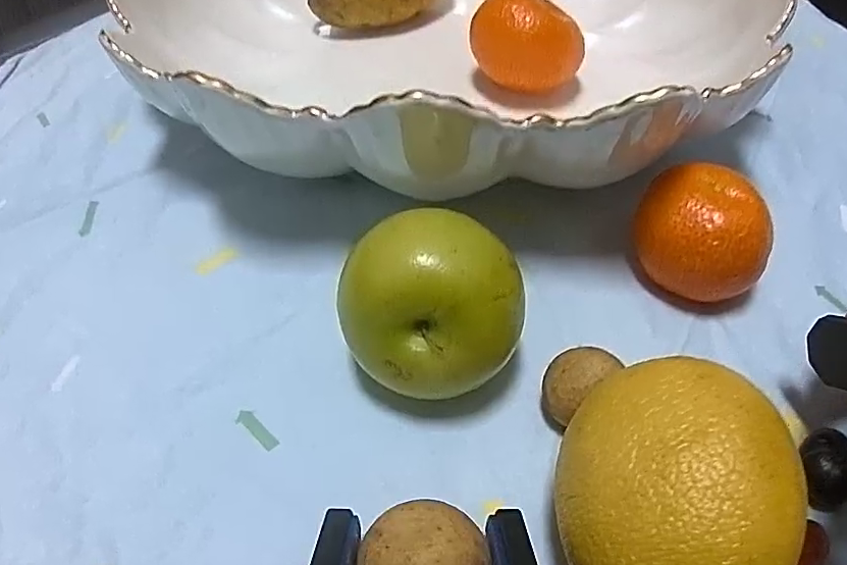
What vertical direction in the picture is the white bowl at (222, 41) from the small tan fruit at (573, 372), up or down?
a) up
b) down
a
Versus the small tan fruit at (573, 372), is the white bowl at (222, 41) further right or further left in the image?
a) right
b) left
b
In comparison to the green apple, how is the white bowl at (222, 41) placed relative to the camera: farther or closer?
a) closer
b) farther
b
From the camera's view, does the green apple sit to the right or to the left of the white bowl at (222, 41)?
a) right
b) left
a
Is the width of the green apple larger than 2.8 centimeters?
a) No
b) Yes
b
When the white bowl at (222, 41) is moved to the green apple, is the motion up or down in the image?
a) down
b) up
a
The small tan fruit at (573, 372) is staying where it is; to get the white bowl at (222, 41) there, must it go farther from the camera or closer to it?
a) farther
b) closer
b
